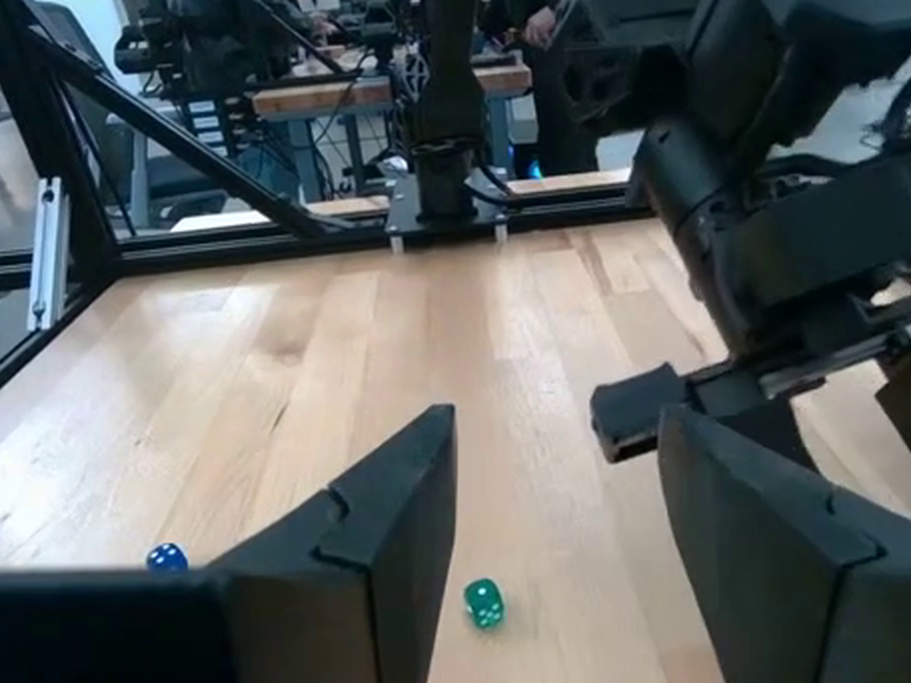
the small green die offset left or right of the fingertips (cm; use signs: + is right):
-2.0
forward distance from the gripper tips along the approach axis to the small green die (cm):
12.1
vertical error from the gripper's centerline to the small green die, wrist view (cm; count up as positive):
-15.0
